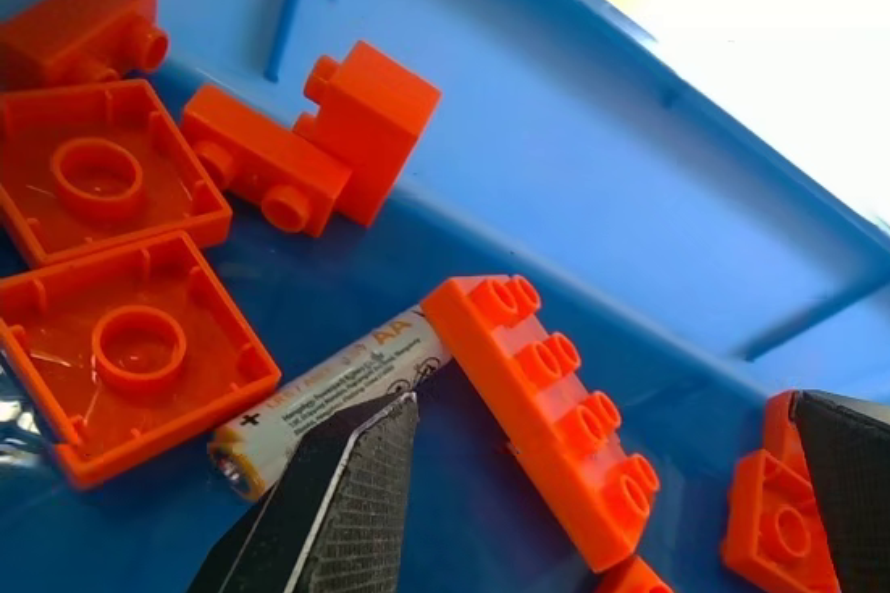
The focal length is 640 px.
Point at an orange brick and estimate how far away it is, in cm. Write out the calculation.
Position in the image: (598, 488)
Endpoints: (463, 278), (637, 539)
Span in pixels = sqrt((637 - 463)**2 + (539 - 278)**2) = 314 px
Real span ~ 6.3 cm
Distance = focal length * real span / span in pixels = 640 * 6.3 / 314 = 12.8 cm
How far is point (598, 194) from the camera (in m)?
0.149
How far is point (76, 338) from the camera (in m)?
0.100
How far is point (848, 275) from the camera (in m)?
0.161
